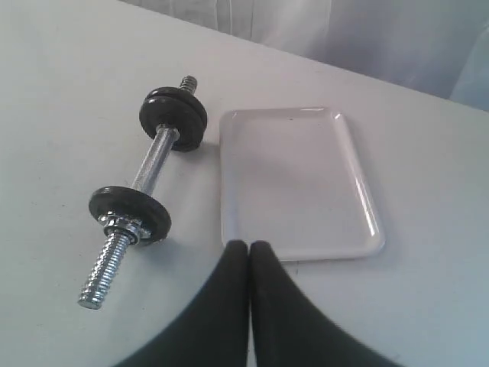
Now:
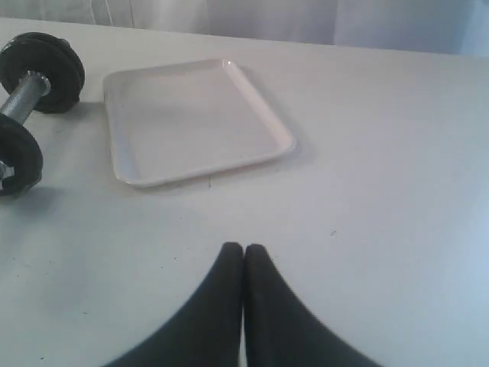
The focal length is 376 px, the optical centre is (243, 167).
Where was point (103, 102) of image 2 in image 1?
[218, 147]
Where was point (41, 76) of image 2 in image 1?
[173, 129]
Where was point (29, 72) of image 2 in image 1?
[164, 125]
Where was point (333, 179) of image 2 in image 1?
[410, 296]
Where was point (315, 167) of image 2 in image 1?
[396, 277]
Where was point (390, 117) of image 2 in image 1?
[485, 229]
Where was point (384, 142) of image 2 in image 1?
[470, 262]
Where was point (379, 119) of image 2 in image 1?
[472, 229]
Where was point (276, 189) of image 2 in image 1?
[356, 294]
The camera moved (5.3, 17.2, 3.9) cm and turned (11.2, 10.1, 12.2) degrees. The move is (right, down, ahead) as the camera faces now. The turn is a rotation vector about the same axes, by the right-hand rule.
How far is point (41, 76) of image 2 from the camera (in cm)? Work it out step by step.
Match in image 1: (173, 129)
Lens distortion: small
Corrected for the turn = (173, 129) rotated by (-11.2, -10.1, -12.2) degrees = (102, 226)
Shift in y = 226 − 76 = 150 px
Pixels from centre = 226 − 167 = 59 px
Depth = (focal length × move down − pixels from centre × move ahead) / shift = (376 × 17.2 − 59 × 3.9) / 150 = (6467.2 − 230.1) / 150 = 6237.1 / 150 = 41.6 cm
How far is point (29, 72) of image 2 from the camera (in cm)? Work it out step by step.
Match in image 1: (164, 125)
Lens distortion: small
Corrected for the turn = (164, 125) rotated by (-11.2, -10.1, -12.2) degrees = (92, 224)
Shift in y = 224 − 72 = 152 px
Pixels from centre = 224 − 167 = 57 px
Depth = (focal length × move down − pixels from centre × move ahead) / shift = (376 × 17.2 − 57 × 3.9) / 152 = (6467.2 − 222.3) / 152 = 6244.9 / 152 = 41.1 cm
